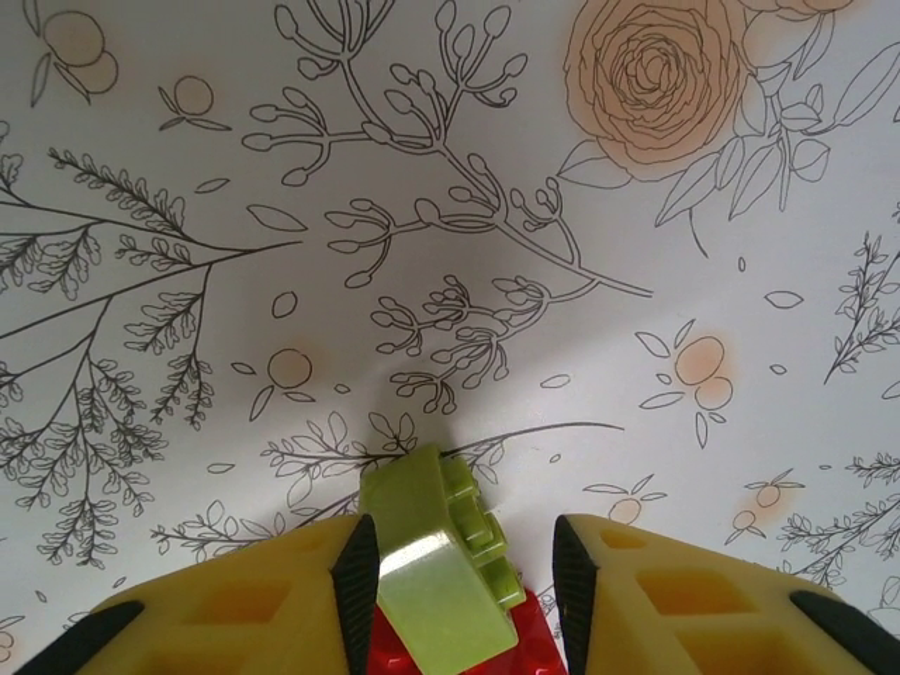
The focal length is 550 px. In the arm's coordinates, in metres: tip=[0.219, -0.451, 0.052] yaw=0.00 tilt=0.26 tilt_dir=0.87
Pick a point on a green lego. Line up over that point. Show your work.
Green lego: at (447, 584)
Going straight down, the gripper lands at: (456, 510)
Error right in the picture: about -0.002 m
Error up in the picture: about -0.011 m
Picture right, in the arm's axes = (cos(yaw), sin(yaw)) = (cos(0.00), sin(0.00)) = (1.000, 0.000)
Picture up, in the arm's axes = (-sin(yaw), cos(yaw)) = (0.000, 1.000)
Move = error right * picture right + error up * picture up = -0.002 * (1.000, 0.000) + (-0.011) * (0.000, 1.000) = (-0.002, -0.011) m
Goal = tip + move = (0.219, -0.451) + (-0.002, -0.011) = (0.217, -0.462) m
Distance to move = sqrt((-0.002)^2 + (-0.011)^2) = 0.011 m
Lined up already (within 0.02 m)? 0.011 < 0.02, so yes
